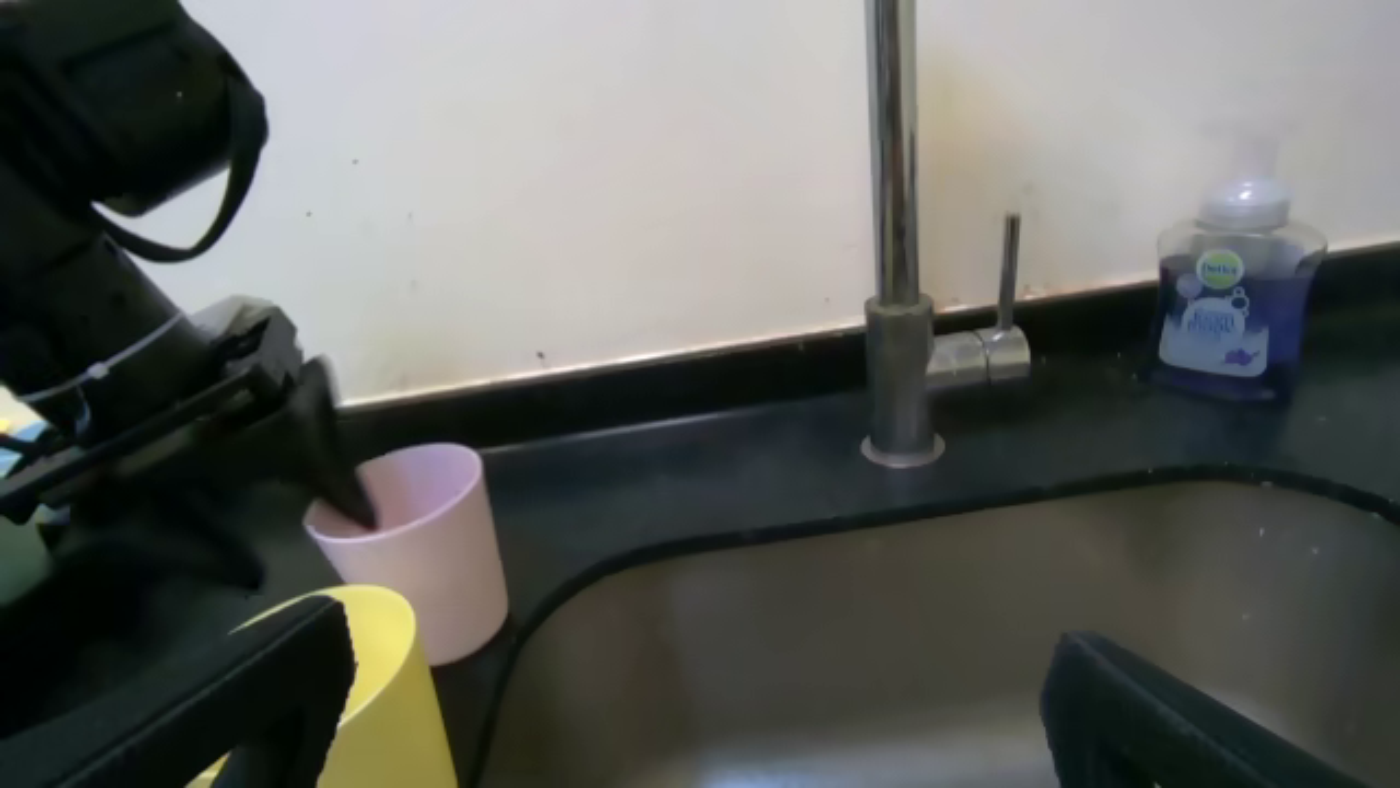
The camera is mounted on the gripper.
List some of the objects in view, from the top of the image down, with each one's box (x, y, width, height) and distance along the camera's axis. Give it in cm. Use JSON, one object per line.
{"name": "chrome faucet", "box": [862, 0, 168, 468], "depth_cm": 40.2}
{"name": "soap dispenser bottle", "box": [1146, 140, 180, 261], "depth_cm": 43.3}
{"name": "pink cup", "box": [304, 444, 204, 221], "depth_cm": 30.3}
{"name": "metal sink", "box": [483, 484, 917, 304], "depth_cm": 42.7}
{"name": "yellow cup", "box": [315, 584, 142, 204], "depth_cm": 20.8}

